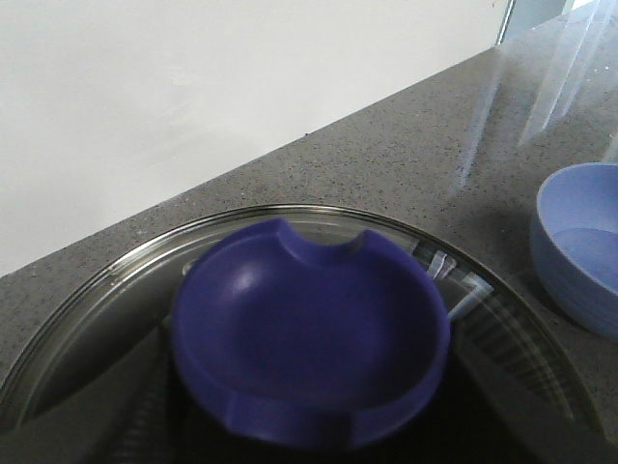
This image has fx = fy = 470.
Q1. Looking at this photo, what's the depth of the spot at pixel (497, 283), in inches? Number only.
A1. 7.0

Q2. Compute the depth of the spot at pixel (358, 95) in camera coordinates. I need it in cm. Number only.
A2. 52.6

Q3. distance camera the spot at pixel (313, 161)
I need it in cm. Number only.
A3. 46.0

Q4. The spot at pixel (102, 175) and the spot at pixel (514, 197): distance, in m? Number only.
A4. 0.354

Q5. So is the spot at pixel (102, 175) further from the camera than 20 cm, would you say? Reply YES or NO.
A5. YES.

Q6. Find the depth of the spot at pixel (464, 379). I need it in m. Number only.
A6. 0.085

